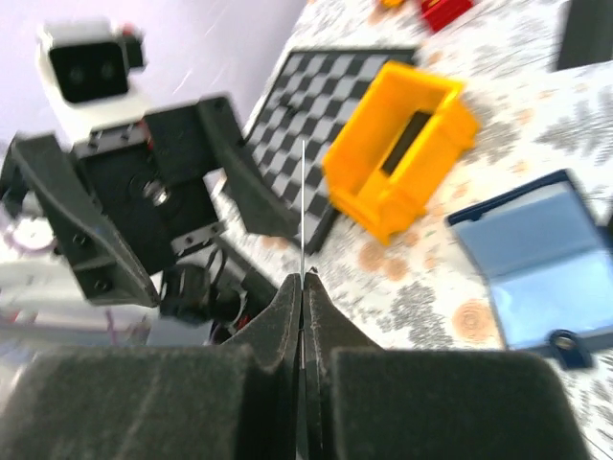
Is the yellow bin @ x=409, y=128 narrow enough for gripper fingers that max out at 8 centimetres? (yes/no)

No

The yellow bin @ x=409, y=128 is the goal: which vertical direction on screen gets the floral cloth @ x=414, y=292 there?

up

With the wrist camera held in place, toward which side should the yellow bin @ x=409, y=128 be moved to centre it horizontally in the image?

left

